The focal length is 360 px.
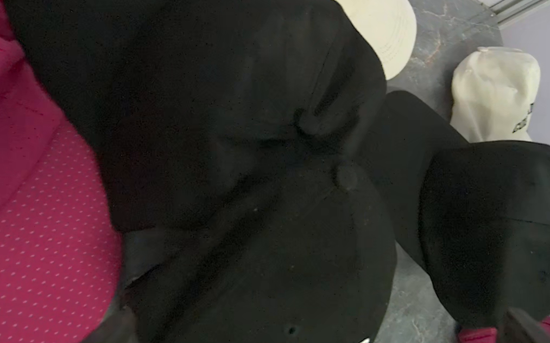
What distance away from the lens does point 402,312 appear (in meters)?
0.336

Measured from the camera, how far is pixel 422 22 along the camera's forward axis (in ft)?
1.519

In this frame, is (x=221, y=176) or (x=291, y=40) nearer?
(x=221, y=176)

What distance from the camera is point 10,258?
0.190 metres

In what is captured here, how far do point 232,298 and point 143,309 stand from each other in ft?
0.152

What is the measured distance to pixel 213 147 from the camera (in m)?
0.185

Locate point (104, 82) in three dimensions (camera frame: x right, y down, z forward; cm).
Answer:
(-9.8, -5.0, 21.8)

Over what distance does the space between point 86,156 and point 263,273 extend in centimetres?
12.5

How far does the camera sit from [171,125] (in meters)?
0.190

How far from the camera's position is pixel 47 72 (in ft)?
0.683

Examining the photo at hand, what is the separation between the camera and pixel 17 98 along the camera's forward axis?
0.201 meters

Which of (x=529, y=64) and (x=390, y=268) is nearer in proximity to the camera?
(x=390, y=268)

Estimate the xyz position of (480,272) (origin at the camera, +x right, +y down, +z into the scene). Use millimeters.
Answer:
(150, 67, 262)

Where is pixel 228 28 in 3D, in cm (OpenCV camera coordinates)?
(-2.5, -7.3, 19.3)

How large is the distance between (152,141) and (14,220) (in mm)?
72

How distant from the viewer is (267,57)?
196 millimetres

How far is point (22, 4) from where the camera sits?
19.9cm

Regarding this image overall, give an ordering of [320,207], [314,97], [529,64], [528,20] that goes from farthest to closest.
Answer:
[528,20] > [529,64] > [314,97] > [320,207]

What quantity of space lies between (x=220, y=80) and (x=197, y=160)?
39mm

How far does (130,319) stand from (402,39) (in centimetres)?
38.4

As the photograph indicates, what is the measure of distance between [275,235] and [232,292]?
2.9cm

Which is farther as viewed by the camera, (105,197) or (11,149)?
(105,197)

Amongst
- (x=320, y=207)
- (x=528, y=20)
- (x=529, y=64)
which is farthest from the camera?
(x=528, y=20)
